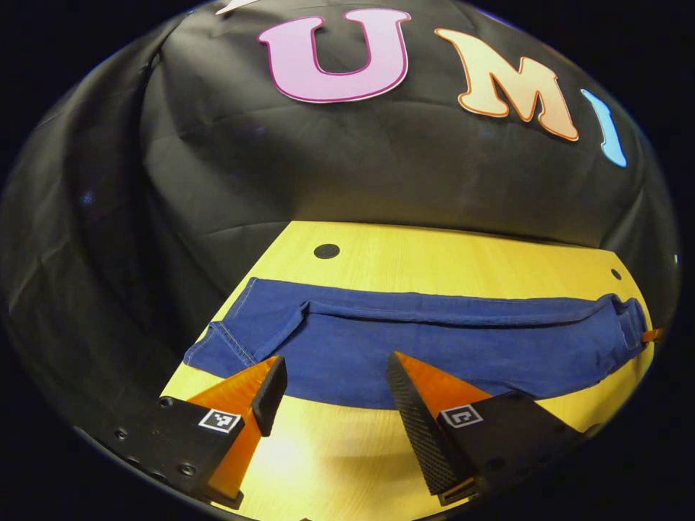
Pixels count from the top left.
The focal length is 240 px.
Which is nearer to the camera, would you say: the spot at <489, 186> or the spot at <207, 212>? The spot at <489, 186>
camera to the yellow wooden table at pixel <449, 254> distance pls
Roughly is fine. 0.44 m
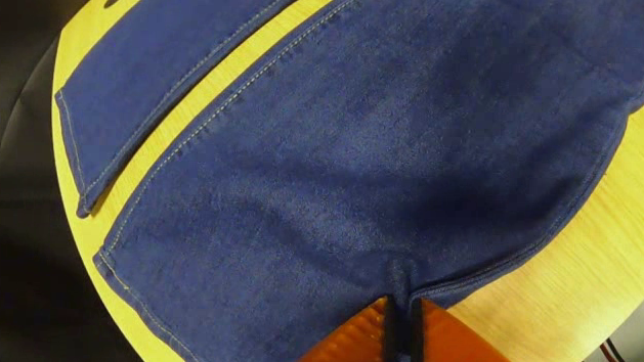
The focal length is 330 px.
camera to the jeans at pixel <390, 119> distance pls
Roughly is fine. 0.14 m
